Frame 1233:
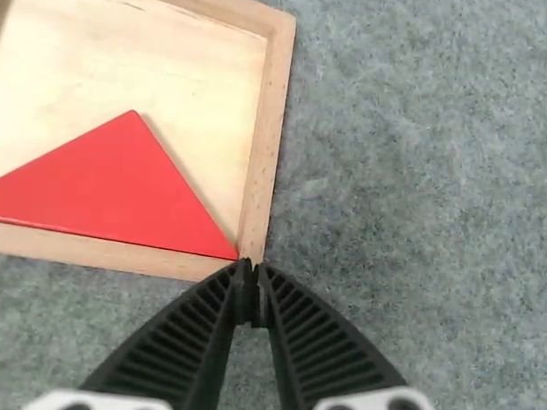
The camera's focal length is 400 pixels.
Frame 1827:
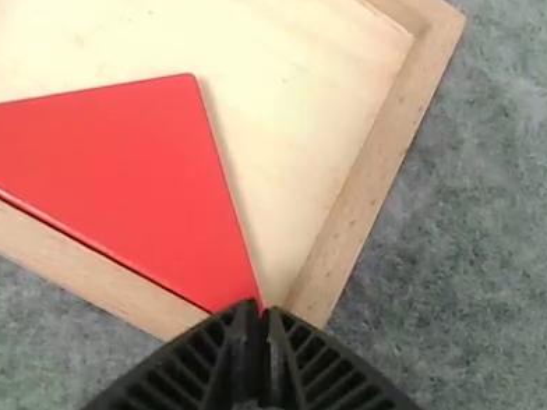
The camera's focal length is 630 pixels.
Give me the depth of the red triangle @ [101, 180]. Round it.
6 in
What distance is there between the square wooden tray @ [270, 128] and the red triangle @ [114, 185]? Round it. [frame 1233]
3 in
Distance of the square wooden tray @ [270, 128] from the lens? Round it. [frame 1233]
7 in
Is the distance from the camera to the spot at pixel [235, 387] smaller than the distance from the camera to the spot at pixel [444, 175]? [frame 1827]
yes
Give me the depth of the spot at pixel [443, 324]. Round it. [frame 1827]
7 in
